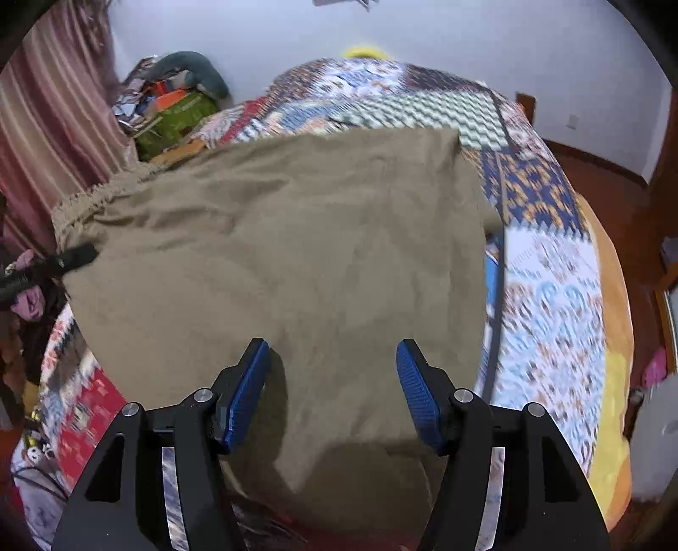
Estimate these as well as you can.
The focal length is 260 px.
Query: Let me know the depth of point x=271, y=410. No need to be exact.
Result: 5 in
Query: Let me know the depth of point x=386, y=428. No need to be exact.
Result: 4 in
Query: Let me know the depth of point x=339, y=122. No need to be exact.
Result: 13 in
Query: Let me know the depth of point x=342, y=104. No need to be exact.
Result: 16 in
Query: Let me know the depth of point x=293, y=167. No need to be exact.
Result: 8 in
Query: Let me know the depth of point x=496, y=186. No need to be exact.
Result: 9 in
